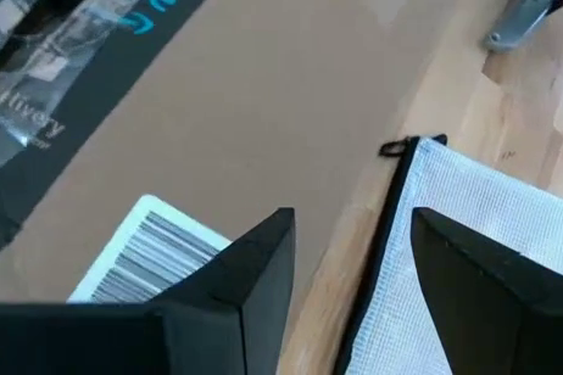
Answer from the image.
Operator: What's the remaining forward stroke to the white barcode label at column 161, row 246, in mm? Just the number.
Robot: 24
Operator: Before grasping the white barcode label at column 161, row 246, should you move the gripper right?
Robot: No.
